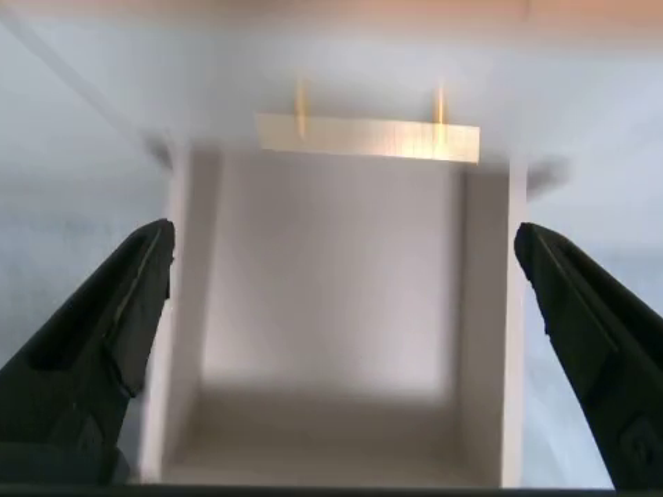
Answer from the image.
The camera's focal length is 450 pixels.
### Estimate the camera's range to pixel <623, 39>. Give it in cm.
19.4 cm

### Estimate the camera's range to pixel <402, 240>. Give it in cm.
56.3 cm

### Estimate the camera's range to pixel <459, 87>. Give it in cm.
24.6 cm

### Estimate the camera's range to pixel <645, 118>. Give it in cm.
28.7 cm

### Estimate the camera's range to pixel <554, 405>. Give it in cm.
93.8 cm

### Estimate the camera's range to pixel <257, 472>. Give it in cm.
44.6 cm

